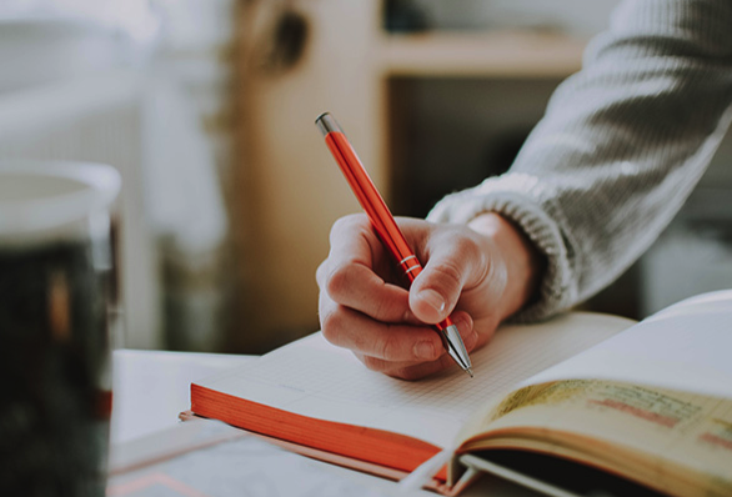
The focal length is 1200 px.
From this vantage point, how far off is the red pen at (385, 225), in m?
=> 0.520 m
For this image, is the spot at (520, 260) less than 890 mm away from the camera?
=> yes
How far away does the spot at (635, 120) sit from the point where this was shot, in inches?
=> 26.1 in
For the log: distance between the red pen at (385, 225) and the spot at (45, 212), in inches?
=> 8.8 in
